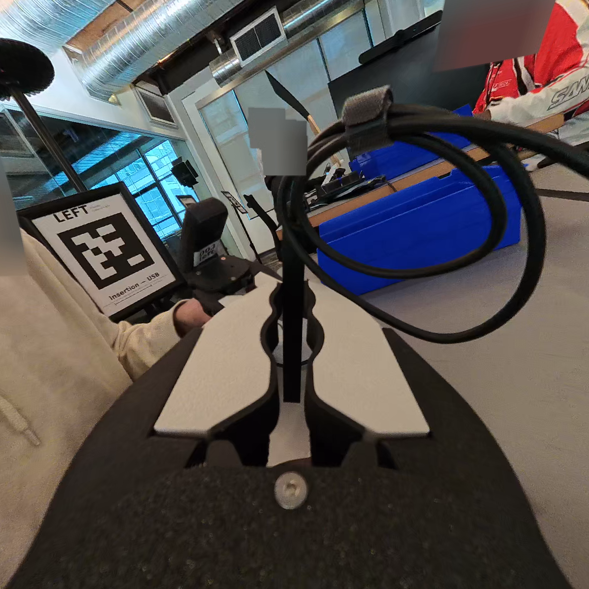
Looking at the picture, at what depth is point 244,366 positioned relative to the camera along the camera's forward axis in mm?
79

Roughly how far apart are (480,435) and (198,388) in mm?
70

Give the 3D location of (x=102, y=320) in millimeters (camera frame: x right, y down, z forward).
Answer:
(-318, 44, 444)

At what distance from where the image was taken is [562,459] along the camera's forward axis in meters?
0.150

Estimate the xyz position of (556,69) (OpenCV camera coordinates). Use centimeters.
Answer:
(78.6, -67.3, 83.6)

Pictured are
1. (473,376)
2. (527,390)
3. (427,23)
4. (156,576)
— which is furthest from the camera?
(427,23)

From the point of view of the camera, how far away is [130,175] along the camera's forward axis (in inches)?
185.64

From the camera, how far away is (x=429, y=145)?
85 mm

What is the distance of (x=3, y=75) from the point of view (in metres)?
1.237

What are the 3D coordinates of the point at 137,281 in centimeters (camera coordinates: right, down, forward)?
(-42.3, -3.4, 72.4)

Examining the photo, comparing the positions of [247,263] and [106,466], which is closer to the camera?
[106,466]

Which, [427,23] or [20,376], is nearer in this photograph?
[20,376]

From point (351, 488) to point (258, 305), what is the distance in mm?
70

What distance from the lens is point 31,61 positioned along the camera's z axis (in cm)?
125.4

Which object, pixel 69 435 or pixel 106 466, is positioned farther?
pixel 69 435

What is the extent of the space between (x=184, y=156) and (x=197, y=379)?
5601mm

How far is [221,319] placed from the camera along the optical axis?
9.8 cm

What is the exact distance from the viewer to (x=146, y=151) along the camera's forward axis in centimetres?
460.8

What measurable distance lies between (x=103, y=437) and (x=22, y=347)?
13.31 inches

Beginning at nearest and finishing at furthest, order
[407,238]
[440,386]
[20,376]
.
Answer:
[440,386] → [20,376] → [407,238]

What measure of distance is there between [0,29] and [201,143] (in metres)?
2.713

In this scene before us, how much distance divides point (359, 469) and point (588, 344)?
0.262 meters

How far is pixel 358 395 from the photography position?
0.070 m
